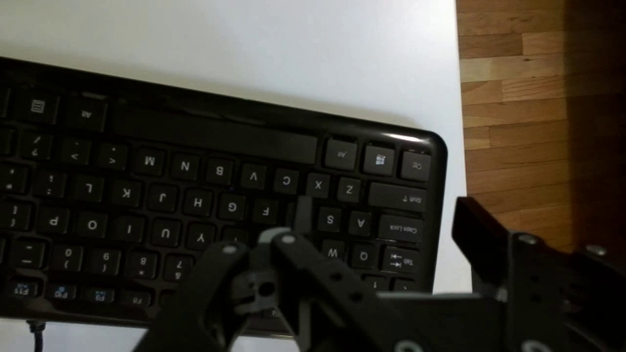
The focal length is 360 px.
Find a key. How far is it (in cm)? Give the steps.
Location: (361, 224)
Opposite edges: (358, 236), (361, 211)
Size in the image = √((361 − 358)² + (236 − 211)²) = 25 px
True size ≈ 1.5 cm
Distance = focal length × true size / size in the image = 360 × 1.5 / 25 = 21.6 cm
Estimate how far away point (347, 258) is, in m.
0.215
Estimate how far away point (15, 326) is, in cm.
20.5
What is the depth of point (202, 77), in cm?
21.8
